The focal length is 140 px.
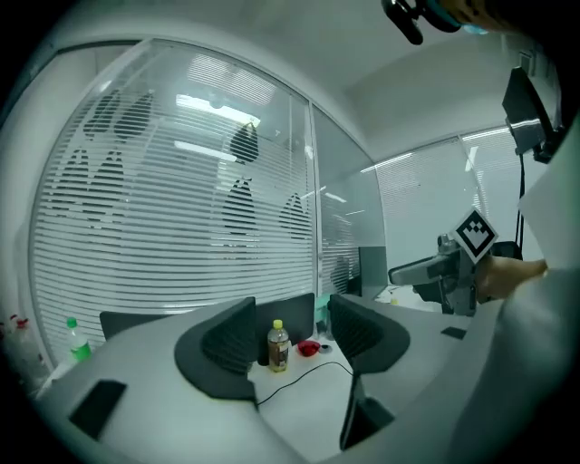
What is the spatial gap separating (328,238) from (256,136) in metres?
0.672

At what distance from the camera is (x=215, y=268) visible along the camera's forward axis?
1.404 ft

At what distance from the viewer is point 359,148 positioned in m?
1.337

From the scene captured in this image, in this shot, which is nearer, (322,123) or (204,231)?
(204,231)

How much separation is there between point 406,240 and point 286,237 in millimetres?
1475

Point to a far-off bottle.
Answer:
[278,347]

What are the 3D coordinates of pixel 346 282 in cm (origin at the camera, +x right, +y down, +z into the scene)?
(36.3, 33.2, 82.9)

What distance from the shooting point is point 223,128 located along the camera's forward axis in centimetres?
48.3

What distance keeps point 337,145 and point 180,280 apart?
4.387 feet

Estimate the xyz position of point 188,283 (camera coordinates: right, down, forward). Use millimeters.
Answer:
(-332, 166, 364)

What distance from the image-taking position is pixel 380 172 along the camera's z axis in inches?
60.64

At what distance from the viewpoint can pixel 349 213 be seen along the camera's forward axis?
0.978 metres

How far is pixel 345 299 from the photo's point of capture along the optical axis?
0.257ft

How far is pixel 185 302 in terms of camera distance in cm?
34.6

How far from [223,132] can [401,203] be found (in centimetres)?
180.9

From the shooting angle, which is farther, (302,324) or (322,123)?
(322,123)

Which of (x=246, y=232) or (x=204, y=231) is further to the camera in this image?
(x=246, y=232)

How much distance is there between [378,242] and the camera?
51.88 inches
